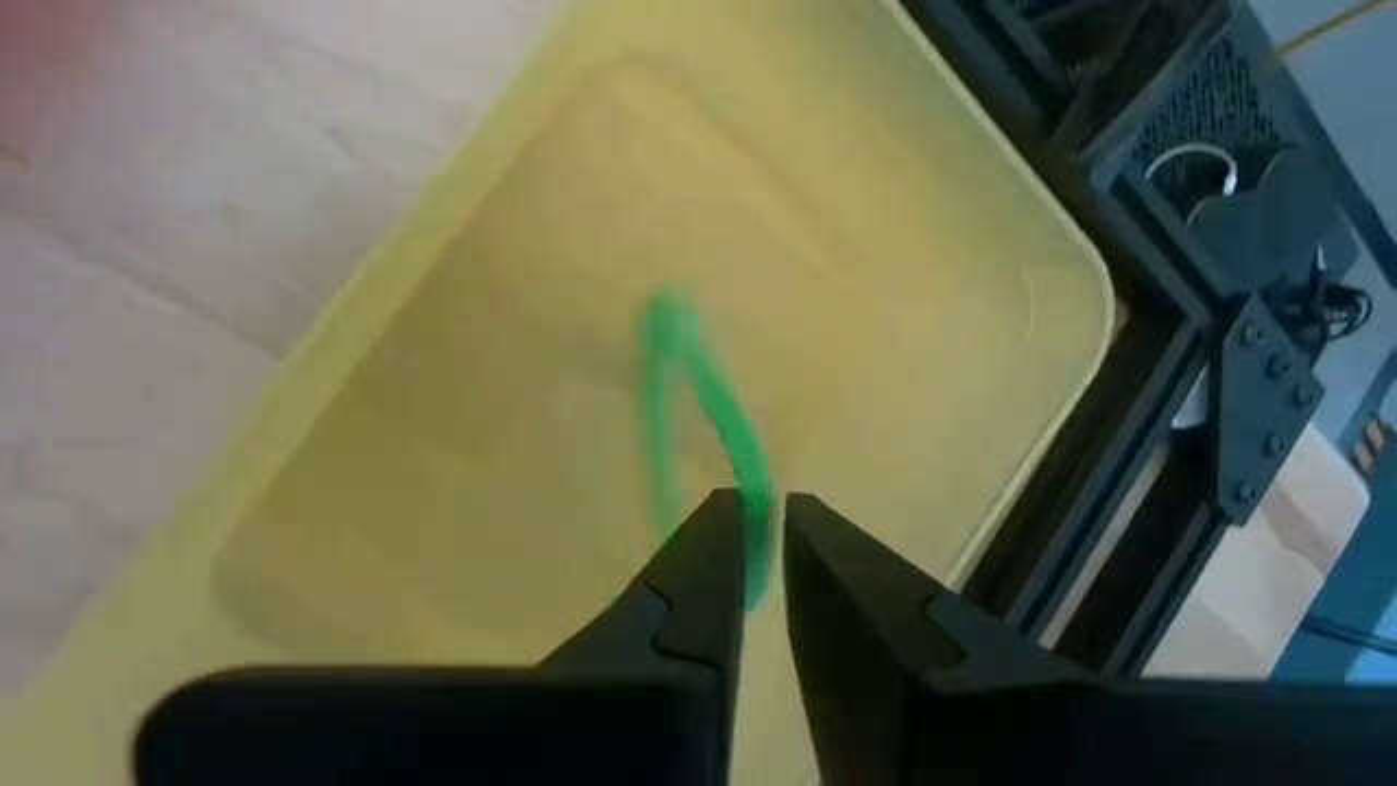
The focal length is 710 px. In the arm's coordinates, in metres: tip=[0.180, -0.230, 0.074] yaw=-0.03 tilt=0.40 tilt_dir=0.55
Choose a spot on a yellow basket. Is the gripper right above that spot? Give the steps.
Yellow basket: pixel (738, 151)
Going straight down, the gripper lands at: (634, 424)
Gap right in the picture ~ 0.028 m
Gap up in the picture ~ 0.071 m
Picture right, in the arm's axes = (cos(yaw), sin(yaw)) = (cos(-0.03), sin(-0.03)) = (1.000, -0.030)
Picture up, in the arm's axes = (-sin(yaw), cos(yaw)) = (0.030, 1.000)
Move = gap right * picture right + gap up * picture up = 0.028 * (1.000, -0.030) + 0.071 * (0.030, 1.000) = (0.030, 0.070) m
Goal = tip + move = (0.180, -0.230) + (0.030, 0.070) = (0.210, -0.160) m
Length of the move = sqrt(0.030**2 + 0.070**2) = 0.076 m
Lined up (within 0.02 m)? 0.076 >= 0.02, so no
